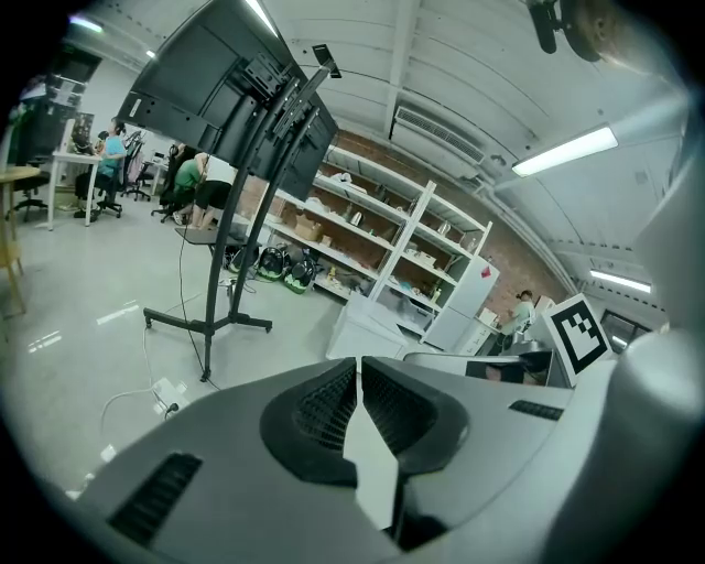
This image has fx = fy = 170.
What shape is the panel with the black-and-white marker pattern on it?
It is roughly square, and it looks tilted in the view.

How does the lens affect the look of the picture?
Wide fisheye distortion with dark corners

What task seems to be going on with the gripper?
The gripper seems to be holding or handling a flat, pale object between its dark fingers, though the wider task isn't clear.

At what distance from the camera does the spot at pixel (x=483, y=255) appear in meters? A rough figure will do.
approximately 2.7 m

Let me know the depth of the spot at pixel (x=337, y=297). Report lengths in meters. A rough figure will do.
approximately 2.5 m

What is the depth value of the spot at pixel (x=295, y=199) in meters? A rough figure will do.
approximately 2.0 m

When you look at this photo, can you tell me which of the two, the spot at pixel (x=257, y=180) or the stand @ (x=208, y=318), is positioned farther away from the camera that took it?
the spot at pixel (x=257, y=180)

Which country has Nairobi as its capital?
Nairobi is the capital of Kenya.

